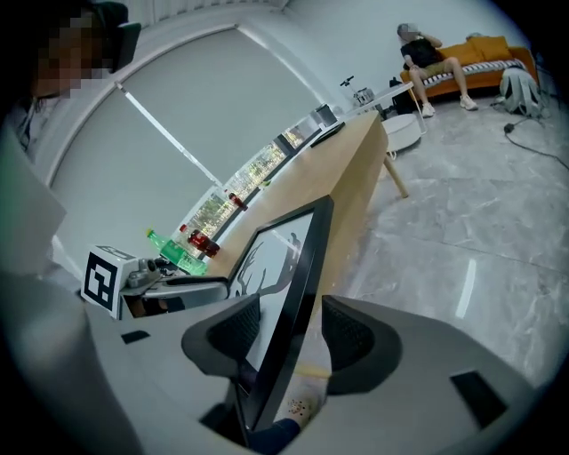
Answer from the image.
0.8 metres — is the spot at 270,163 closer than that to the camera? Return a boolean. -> False
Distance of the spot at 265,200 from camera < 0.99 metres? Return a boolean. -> True
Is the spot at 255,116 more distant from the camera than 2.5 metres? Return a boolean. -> False
